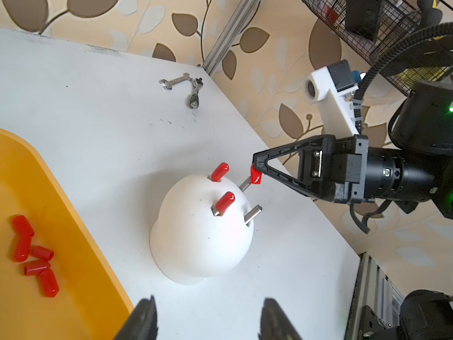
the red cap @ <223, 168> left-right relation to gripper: Right.
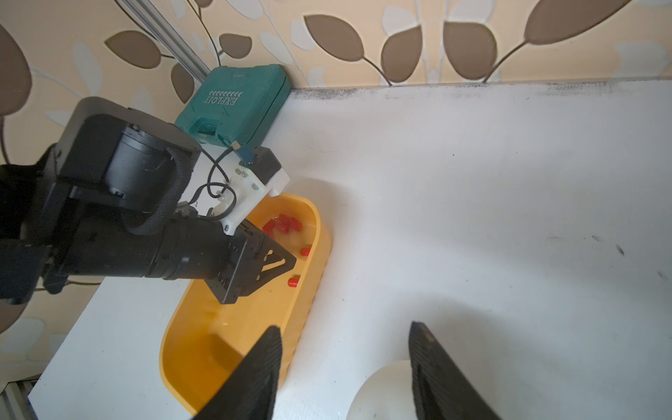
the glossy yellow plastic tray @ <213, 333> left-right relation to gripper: Left.
